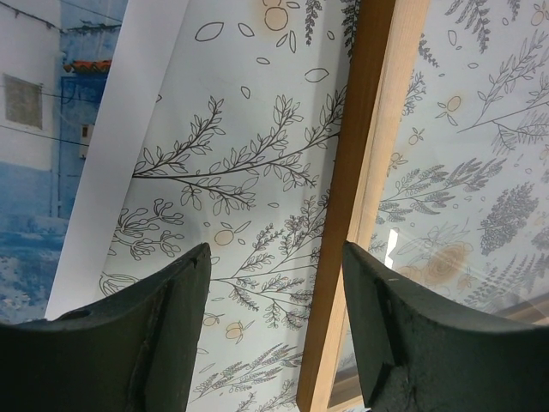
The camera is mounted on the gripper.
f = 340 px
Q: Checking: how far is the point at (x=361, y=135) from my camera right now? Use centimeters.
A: 13.9 cm.
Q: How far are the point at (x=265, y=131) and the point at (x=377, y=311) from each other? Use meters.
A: Roughly 0.082 m.
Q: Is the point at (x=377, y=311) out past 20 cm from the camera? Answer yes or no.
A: No.
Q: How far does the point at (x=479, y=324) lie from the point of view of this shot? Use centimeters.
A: Its depth is about 6.0 cm.
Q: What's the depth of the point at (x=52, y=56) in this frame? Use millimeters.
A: Close to 99 mm.
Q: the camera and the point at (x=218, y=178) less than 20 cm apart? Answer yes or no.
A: Yes.
